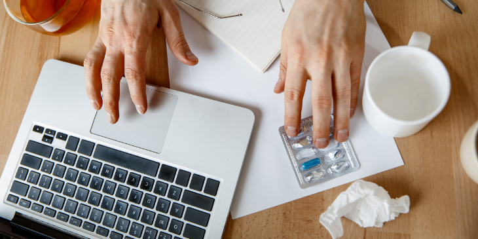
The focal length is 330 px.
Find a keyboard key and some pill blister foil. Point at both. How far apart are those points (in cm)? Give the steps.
Keyboard key: at (198, 200), depth ≈ 39.1 cm
Pill blister foil: at (327, 157), depth ≈ 40.5 cm
Difference across the image ≈ 16.7 cm
Depth difference = 40.5 − 39.1 = 1.4 cm
Distance = √(difference across the image² + depth difference²) = √(16.7² + 1.4²) = 16.8 cm
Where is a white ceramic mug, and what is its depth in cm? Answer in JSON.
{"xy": [405, 88], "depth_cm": 37.5}
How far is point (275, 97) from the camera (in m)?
0.43
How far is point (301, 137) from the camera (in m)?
0.41
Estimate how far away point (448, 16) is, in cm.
40.9
